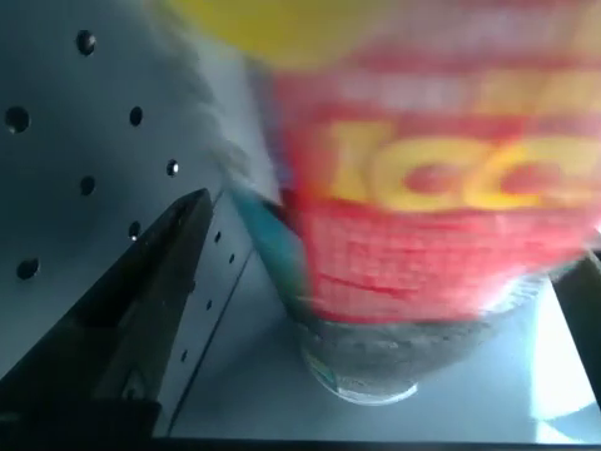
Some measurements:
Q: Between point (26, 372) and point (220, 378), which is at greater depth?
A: Point (220, 378).
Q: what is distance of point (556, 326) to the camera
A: 0.185 m.
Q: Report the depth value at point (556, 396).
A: 0.169 m.
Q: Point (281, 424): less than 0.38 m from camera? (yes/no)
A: Yes.
